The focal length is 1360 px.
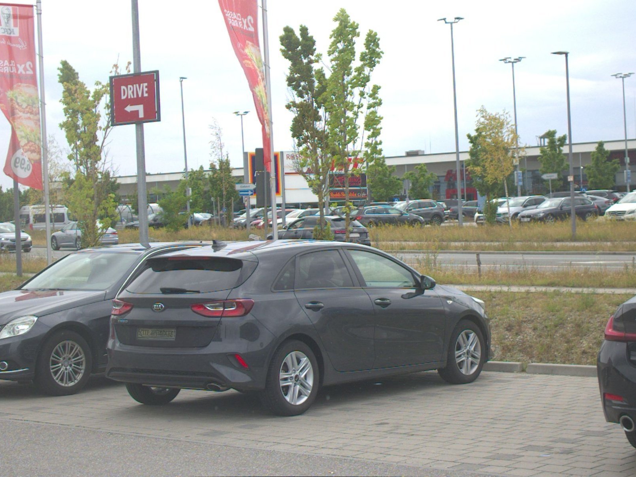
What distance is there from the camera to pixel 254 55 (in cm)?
2268

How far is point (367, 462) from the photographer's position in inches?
362

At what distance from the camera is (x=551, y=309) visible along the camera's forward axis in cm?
2256

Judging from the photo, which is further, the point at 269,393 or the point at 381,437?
the point at 269,393

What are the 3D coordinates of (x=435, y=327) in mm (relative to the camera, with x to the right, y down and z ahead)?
(1085, 817, 12653)

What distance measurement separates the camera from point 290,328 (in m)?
11.1

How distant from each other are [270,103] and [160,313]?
11.7 meters

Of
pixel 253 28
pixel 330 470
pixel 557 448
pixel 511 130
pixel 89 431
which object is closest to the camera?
pixel 330 470

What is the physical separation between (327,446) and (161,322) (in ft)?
6.81

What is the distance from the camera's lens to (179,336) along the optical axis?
446 inches

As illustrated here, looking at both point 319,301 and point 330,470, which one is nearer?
point 330,470

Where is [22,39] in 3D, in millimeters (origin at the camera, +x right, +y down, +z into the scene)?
(-6272, -4190, 28829)

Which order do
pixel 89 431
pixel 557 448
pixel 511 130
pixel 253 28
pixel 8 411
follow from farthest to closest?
1. pixel 511 130
2. pixel 253 28
3. pixel 8 411
4. pixel 89 431
5. pixel 557 448

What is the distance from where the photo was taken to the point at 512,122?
56.4 metres

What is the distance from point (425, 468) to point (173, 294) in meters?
3.25

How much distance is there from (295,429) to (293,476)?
7.09 ft

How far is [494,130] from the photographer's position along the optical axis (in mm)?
56575

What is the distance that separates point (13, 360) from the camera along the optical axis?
42.3 feet

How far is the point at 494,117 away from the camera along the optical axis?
184 feet

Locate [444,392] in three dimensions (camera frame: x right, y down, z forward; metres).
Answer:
(1.21, 1.46, 13.06)

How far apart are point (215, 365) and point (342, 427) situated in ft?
3.71

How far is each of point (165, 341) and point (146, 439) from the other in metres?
1.05

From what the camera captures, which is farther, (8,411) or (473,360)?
(473,360)
